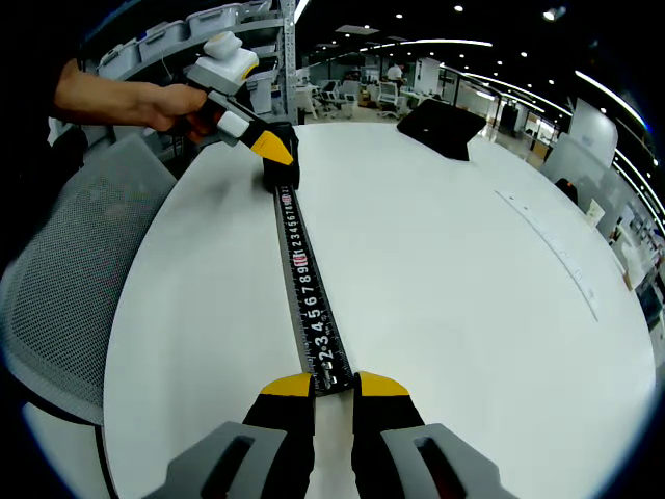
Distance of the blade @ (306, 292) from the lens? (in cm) 15.3cm
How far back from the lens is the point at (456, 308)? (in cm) 16.1cm
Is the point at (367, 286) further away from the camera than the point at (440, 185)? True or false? false
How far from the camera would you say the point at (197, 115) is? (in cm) 17.8cm
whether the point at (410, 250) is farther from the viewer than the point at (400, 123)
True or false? false
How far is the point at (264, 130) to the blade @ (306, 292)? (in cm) 17.2cm
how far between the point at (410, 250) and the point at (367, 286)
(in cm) 6.3cm
